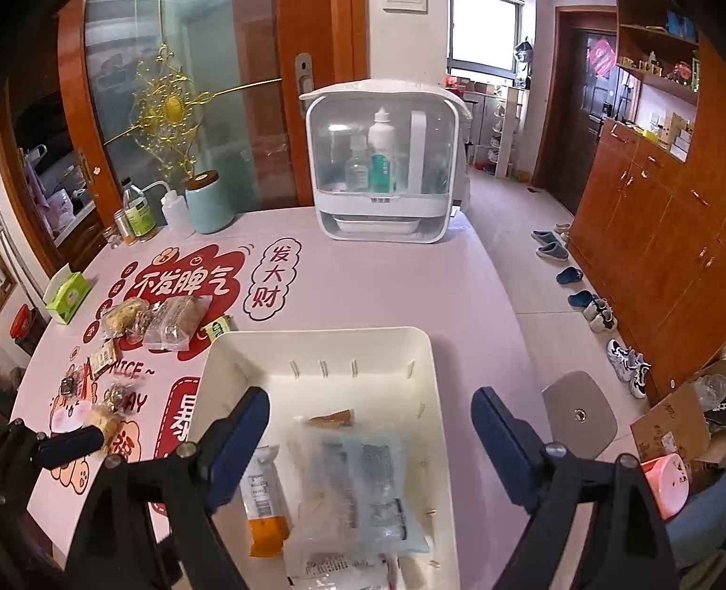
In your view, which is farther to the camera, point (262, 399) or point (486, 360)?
point (486, 360)

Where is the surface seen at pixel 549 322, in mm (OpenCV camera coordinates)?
(965, 130, 1268)

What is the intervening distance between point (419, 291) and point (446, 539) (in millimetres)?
352

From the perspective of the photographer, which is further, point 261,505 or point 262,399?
point 261,505

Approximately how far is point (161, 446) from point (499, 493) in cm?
41.8

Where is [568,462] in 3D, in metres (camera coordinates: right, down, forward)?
(0.060, 0.048, 0.058)

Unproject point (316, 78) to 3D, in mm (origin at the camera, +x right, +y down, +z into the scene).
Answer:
(-98, -449, 468)

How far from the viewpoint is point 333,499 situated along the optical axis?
0.205m

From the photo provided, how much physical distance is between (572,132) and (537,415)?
2896 mm

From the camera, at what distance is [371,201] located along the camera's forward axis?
1.527 ft

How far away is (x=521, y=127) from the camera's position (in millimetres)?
2251

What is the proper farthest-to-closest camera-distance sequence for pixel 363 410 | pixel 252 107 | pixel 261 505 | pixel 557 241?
1. pixel 557 241
2. pixel 252 107
3. pixel 363 410
4. pixel 261 505

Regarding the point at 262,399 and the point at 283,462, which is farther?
the point at 283,462

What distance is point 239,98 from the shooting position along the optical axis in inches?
20.03

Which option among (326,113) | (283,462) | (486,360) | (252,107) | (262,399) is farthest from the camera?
(252,107)

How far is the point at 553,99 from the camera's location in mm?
1812

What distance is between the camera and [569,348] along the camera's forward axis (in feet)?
3.762

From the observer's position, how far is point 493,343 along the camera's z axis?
1.224ft

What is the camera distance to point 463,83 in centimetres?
216.9

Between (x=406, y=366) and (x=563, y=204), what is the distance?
2867 millimetres

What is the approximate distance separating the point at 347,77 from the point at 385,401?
0.580 meters

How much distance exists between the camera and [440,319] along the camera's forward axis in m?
0.409

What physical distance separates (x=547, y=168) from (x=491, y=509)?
3177mm
